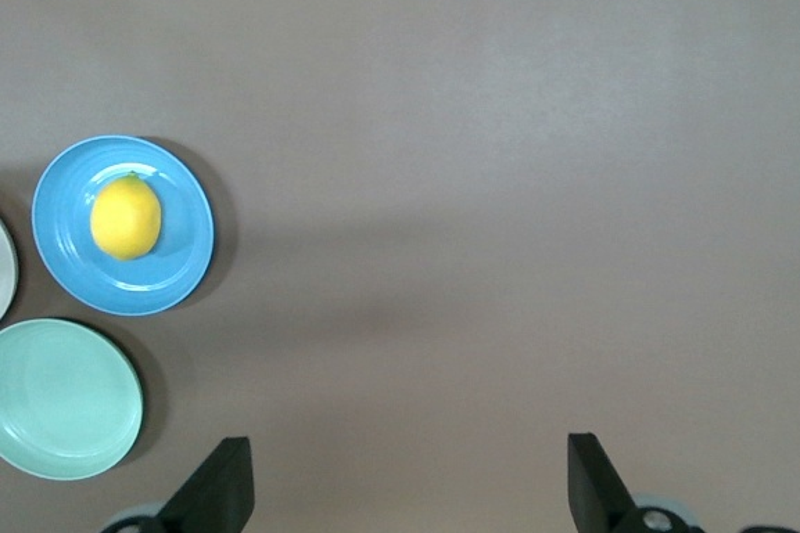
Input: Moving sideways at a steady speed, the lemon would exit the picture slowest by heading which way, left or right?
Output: right
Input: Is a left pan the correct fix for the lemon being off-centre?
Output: yes
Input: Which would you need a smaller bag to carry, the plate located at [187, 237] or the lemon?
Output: the lemon
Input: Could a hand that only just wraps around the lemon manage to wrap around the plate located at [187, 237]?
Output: no
